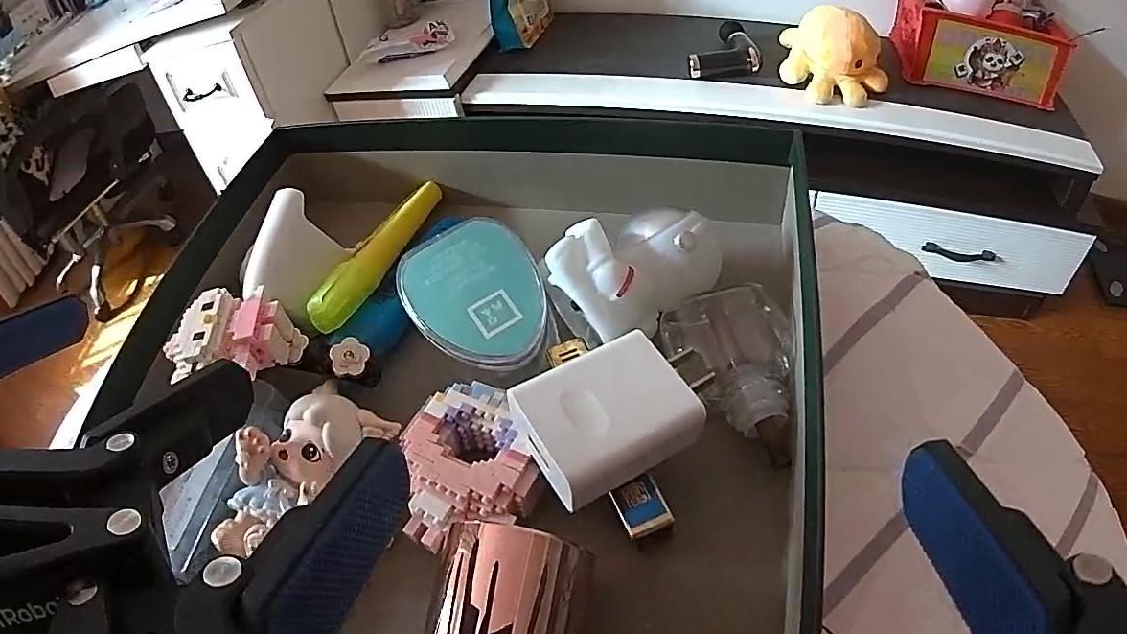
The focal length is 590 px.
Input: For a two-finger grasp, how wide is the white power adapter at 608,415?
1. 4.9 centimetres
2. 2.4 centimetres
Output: 1. 4.9 centimetres
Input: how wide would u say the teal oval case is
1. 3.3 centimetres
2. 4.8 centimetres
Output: 2. 4.8 centimetres
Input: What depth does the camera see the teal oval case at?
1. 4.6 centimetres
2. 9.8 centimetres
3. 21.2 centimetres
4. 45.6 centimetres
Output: 3. 21.2 centimetres
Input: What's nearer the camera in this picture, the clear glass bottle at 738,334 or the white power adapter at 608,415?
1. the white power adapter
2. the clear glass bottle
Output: 1. the white power adapter
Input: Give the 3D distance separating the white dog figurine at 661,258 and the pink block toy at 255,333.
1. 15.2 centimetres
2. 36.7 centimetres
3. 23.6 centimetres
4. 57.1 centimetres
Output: 1. 15.2 centimetres
